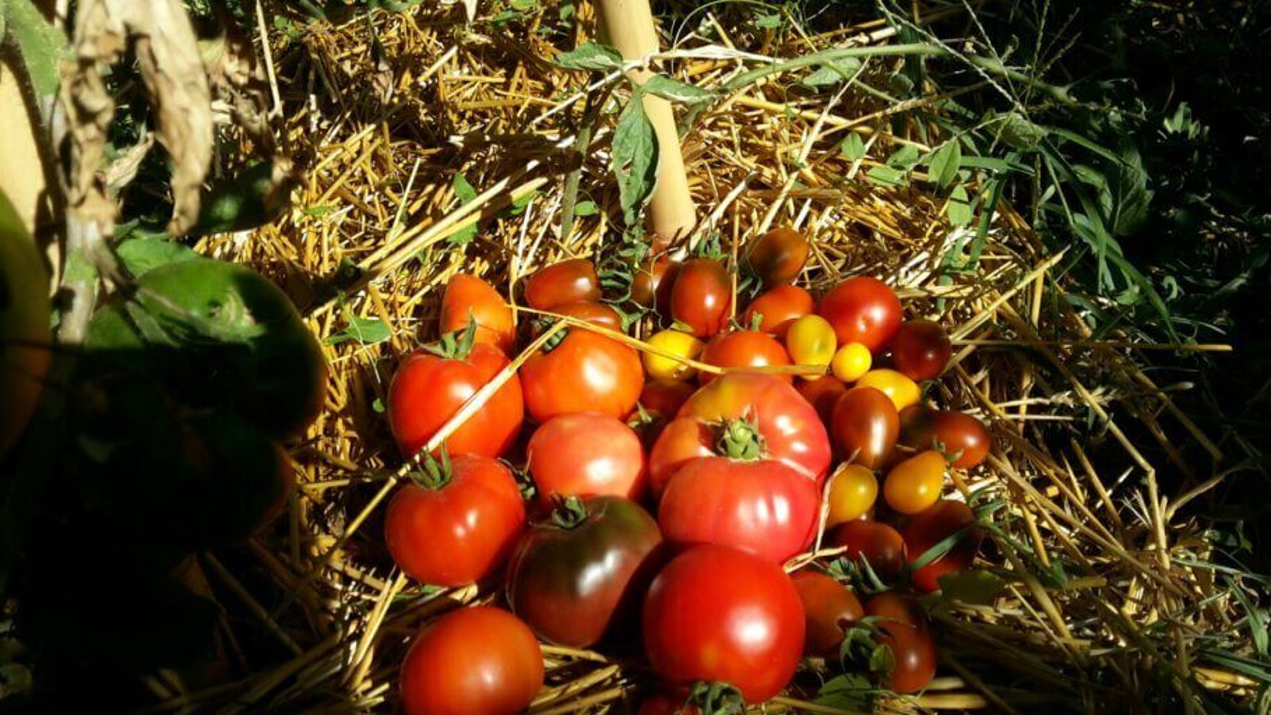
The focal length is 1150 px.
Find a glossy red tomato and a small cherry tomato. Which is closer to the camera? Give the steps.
Glossy red tomato: pixel (584, 570), depth ≈ 49.9 cm
Small cherry tomato: pixel (862, 312), depth ≈ 61.3 cm
Depths: 49.9 < 61.3
Closer to the camera: glossy red tomato
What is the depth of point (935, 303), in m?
0.668
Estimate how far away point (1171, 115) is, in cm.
68.6
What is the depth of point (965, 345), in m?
0.641
